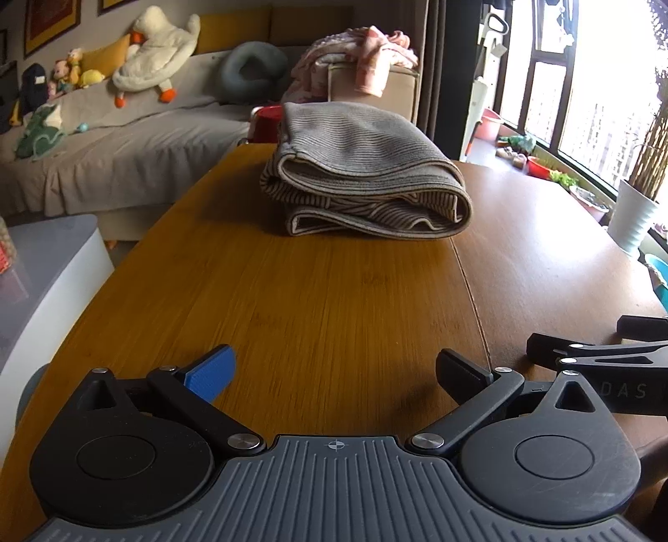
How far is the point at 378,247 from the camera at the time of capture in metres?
0.239

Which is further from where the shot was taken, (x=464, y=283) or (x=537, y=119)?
(x=537, y=119)

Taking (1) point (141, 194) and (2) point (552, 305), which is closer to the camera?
(2) point (552, 305)

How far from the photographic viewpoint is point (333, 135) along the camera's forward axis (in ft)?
0.880

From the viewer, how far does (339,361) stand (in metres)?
0.159

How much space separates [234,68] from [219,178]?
1.120 metres

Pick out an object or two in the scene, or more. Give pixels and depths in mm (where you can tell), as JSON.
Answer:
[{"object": "grey striped garment", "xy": [363, 175], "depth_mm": 224}, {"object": "grey neck pillow", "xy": [251, 67], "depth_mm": 1107}, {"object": "white plush duck", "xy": [155, 54], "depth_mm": 1058}, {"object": "white plant pot", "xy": [633, 217]}, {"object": "sofa", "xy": [125, 138], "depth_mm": 873}]

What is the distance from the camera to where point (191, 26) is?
3.525 feet

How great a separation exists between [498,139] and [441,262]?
3.495m

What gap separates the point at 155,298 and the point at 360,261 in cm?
14.7

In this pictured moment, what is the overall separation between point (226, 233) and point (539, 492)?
25.6cm

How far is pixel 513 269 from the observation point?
0.746 feet

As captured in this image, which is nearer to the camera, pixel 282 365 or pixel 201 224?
pixel 282 365

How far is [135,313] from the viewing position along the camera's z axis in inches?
6.82

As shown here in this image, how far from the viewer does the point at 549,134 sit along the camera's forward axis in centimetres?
233.3

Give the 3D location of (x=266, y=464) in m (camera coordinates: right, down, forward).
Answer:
(-0.013, 0.037, 0.052)

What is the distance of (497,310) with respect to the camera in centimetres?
19.1

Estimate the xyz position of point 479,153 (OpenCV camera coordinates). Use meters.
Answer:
(1.320, -1.107, 2.468)
